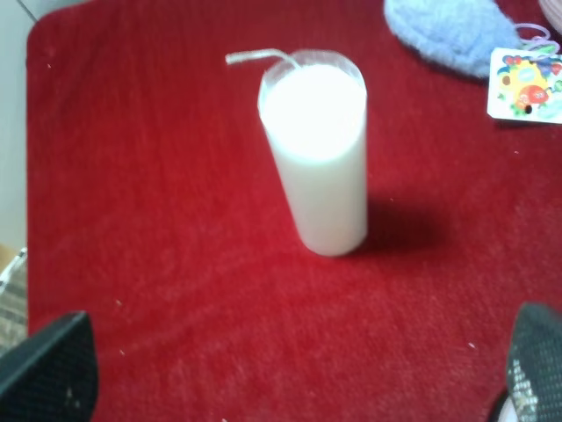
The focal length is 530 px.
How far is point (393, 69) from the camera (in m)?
0.41
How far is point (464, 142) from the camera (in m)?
0.38
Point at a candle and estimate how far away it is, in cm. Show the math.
Position in the image: (313, 101)
Endpoints: (273, 153), (365, 152)
Apparent size = sqrt((365 - 273)**2 + (153 - 152)**2) = 92 px
Actual size ~ 4.5 cm
Distance from the camera = focal length * actual size / apparent size = 530 * 4.5 / 92 = 25.9 cm
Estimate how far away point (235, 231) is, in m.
0.38
